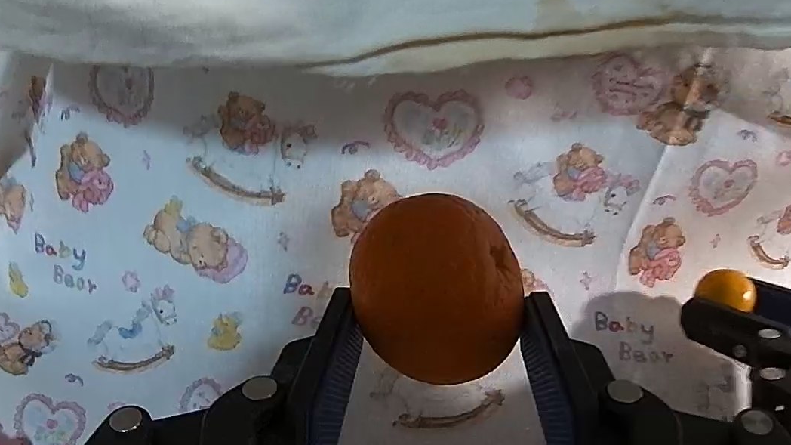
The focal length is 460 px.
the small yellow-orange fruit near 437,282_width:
41 millimeters
